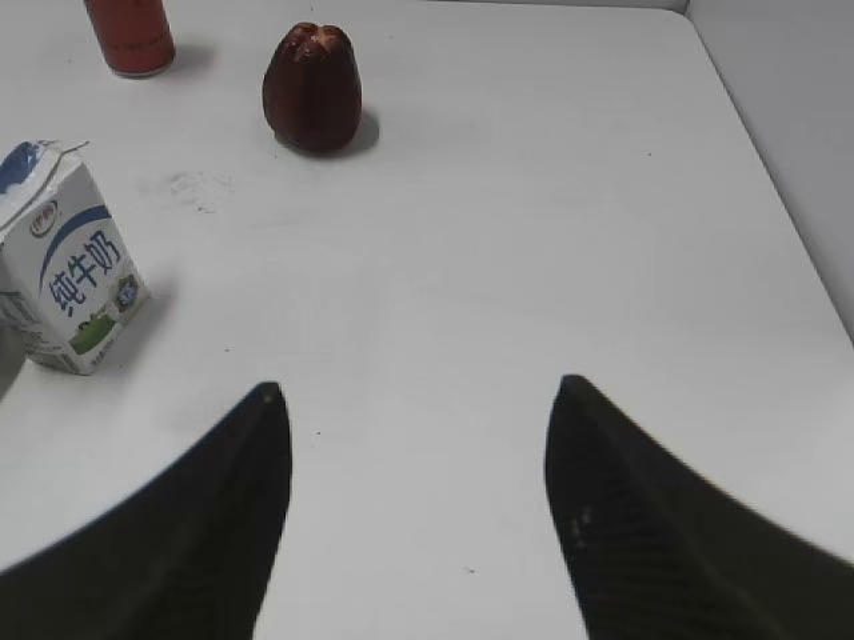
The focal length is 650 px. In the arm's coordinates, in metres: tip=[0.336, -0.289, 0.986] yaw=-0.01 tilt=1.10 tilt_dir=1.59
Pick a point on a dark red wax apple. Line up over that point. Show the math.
Dark red wax apple: pixel (312, 87)
Spot straight below the gripper: (445, 637)
Error right in the picture ~ -0.066 m
Error up in the picture ~ 0.289 m
Picture right, in the arm's axes = (cos(yaw), sin(yaw)) = (cos(-0.01), sin(-0.01)) = (1.000, -0.010)
Picture up, in the arm's axes = (-sin(yaw), cos(yaw)) = (0.010, 1.000)
Move = error right * picture right + error up * picture up = -0.066 * (1.000, -0.010) + 0.289 * (0.010, 1.000) = (-0.063, 0.290) m
Target = tip + move = (0.336, -0.289) + (-0.063, 0.290) = (0.273, 0.001) m
Distance to move = sqrt((-0.063)**2 + 0.290**2) = 0.297 m
Lined up to begin with (within 0.02 m)? 0.297 >= 0.02, so no
